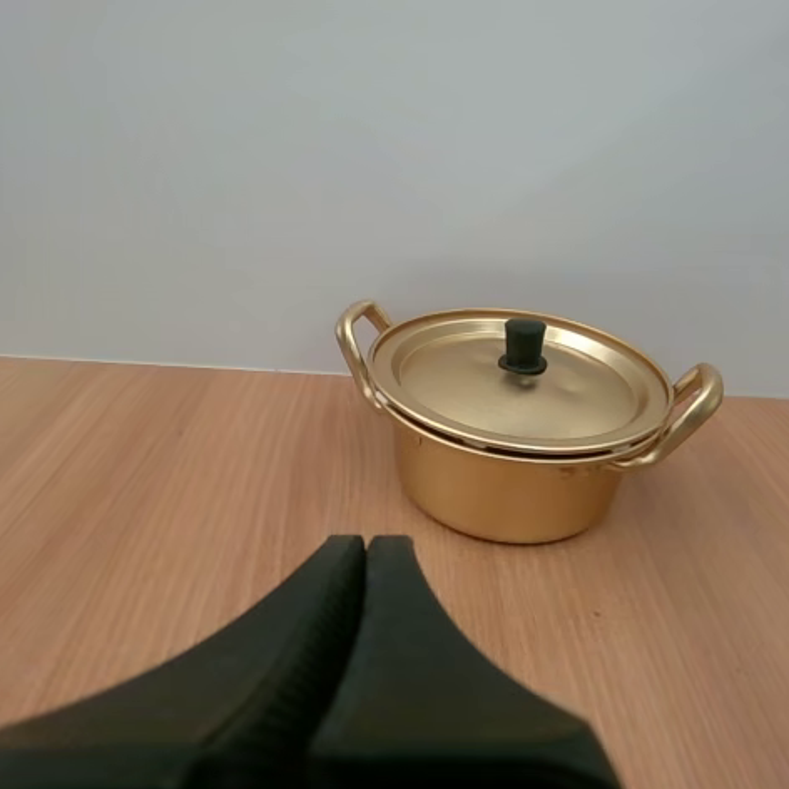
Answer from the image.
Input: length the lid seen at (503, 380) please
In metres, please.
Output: Around 0.161 metres long.
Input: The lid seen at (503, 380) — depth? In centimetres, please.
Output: The depth is 34.6 centimetres.
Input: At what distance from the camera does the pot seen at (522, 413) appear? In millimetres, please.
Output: Roughly 321 millimetres.
